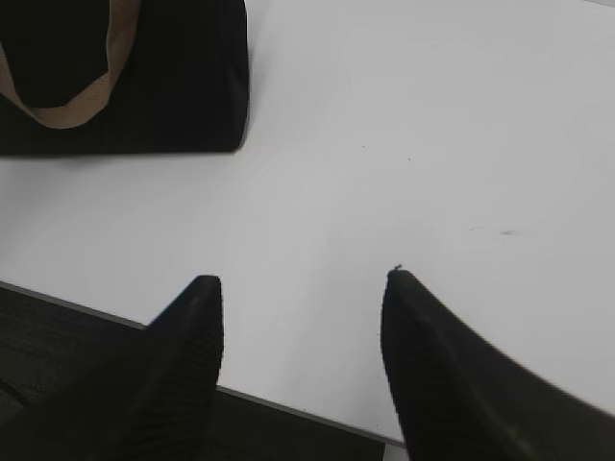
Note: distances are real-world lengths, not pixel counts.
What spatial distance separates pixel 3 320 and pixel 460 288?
3.826 feet

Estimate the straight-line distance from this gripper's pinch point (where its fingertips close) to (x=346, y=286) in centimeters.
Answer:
24.4

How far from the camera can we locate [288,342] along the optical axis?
13.41 inches

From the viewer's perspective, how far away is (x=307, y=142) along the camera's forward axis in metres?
0.435

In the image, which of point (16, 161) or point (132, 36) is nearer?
point (132, 36)

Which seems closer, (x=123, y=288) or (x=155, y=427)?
(x=155, y=427)

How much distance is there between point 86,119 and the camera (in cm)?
37.5

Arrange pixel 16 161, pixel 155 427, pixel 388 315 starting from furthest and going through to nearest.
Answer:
1. pixel 16 161
2. pixel 388 315
3. pixel 155 427

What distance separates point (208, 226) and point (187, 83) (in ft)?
0.383

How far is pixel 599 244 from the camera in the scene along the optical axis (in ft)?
1.235

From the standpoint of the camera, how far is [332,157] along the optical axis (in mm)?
426

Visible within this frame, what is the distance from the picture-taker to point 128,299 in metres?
0.356

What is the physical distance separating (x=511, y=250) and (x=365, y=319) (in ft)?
0.430

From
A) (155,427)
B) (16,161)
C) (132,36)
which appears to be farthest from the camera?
(16,161)

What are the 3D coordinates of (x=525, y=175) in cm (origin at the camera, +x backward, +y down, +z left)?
(-41.3, -3.3, -18.7)

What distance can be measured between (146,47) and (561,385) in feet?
1.249

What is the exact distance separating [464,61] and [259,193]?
0.854 ft

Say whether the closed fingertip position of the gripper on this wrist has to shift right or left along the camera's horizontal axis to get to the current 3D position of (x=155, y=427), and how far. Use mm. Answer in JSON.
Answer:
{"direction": "left", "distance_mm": 21}

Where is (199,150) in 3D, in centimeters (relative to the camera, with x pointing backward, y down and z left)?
(-42.7, -5.7, 10.0)

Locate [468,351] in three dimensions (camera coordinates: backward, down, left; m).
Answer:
(-0.083, 0.024, -0.028)

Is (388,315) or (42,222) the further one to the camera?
(42,222)

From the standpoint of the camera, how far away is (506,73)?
1.580 feet

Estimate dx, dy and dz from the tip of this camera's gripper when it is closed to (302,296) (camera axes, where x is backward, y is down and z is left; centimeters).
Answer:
(-23.7, 3.8, 0.5)

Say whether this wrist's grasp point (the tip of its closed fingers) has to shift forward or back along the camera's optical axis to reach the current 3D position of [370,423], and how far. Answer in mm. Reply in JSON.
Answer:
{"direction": "forward", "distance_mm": 194}

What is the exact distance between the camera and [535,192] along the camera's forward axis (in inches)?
15.88

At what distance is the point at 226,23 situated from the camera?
37.1 centimetres

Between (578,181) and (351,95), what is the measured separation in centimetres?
21.8
